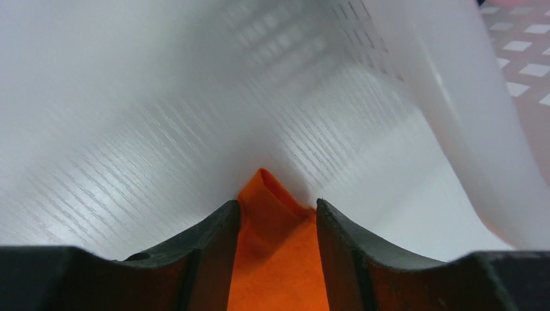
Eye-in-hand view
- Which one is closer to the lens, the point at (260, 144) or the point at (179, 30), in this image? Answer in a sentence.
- The point at (179, 30) is in front.
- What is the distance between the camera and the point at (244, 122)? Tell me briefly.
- Roughly 0.140 m.
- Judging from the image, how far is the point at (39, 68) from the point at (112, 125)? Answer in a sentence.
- That's roughly 0.034 m.
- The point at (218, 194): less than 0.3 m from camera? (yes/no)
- yes
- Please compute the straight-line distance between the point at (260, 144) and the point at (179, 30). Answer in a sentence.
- My estimate is 0.063 m.
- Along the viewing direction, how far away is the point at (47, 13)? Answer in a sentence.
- It's 0.109 m away.
